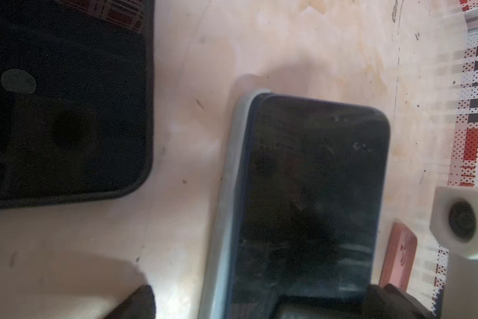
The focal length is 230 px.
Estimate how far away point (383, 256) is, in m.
0.274
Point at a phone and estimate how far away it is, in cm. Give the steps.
Location: (308, 197)
Endpoints: (210, 231), (375, 243)
Size in the image = √((375 - 210)² + (243 - 231)²) = 165 px
Physical size ≈ 8.6 cm
Depth = focal length × physical size / size in the image = 230 × 8.6 / 165 = 12.0 cm
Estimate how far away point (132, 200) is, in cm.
9.0
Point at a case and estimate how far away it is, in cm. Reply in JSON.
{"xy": [227, 197], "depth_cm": 11.9}
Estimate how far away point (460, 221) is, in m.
0.119
